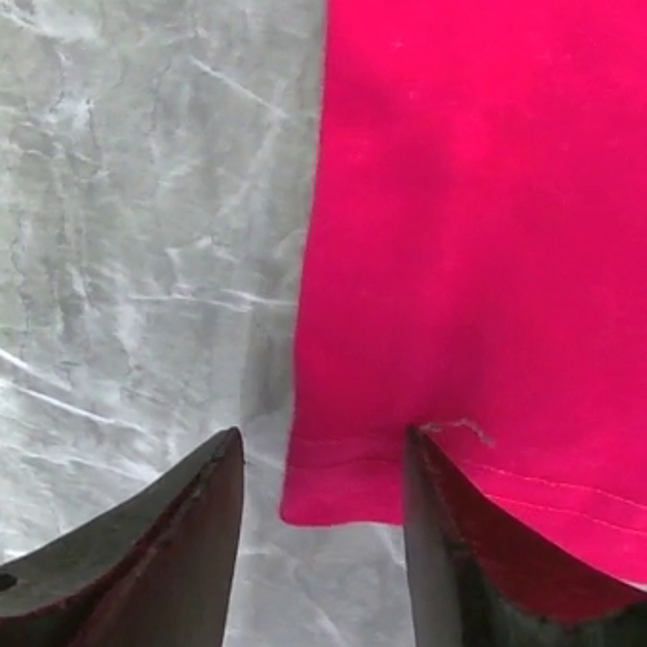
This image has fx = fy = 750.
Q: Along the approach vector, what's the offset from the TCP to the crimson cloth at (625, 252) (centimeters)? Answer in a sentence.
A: Moving straight along its axis, the tool tip reaches the level of the crimson cloth at (625, 252) after 1.2 cm.
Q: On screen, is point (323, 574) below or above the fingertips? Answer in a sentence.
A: Point (323, 574) appears below the fingertips in the image.
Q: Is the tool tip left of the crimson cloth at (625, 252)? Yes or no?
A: yes
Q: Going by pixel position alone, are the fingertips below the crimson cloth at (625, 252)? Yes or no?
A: Yes.
